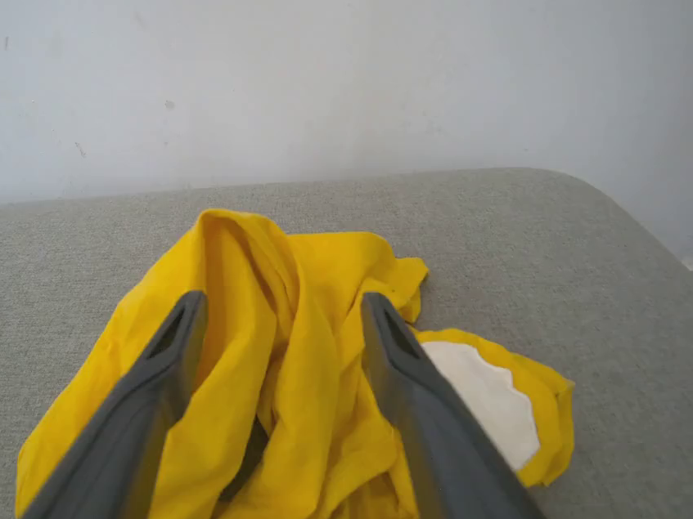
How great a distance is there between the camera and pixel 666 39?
47.4 centimetres

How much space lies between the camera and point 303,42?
1.352 ft

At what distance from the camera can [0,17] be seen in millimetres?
340

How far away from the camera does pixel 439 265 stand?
0.307m

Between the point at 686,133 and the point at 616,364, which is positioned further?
the point at 686,133

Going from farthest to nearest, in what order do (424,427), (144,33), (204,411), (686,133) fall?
1. (686,133)
2. (144,33)
3. (204,411)
4. (424,427)

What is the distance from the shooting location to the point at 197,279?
149 mm

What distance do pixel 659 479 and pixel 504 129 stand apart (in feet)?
1.343

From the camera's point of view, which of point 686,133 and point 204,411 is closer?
point 204,411

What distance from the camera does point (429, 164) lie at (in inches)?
21.31

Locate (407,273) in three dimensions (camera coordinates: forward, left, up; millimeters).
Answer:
(267, -37, -9)

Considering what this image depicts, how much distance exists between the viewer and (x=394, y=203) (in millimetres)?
371

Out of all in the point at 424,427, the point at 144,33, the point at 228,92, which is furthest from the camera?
the point at 228,92

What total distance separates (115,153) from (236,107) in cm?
16.5

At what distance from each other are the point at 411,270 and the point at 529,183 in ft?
0.694

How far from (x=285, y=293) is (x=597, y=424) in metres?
0.181

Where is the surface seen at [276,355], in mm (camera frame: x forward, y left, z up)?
(167, 29, -40)

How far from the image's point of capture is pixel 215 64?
1.348ft

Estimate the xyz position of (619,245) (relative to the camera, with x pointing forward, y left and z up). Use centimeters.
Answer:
(34.9, -21.4, 1.1)

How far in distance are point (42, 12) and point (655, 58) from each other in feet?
2.160

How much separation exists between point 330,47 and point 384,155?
0.150 m

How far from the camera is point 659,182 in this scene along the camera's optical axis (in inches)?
24.41

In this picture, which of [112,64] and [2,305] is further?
[112,64]
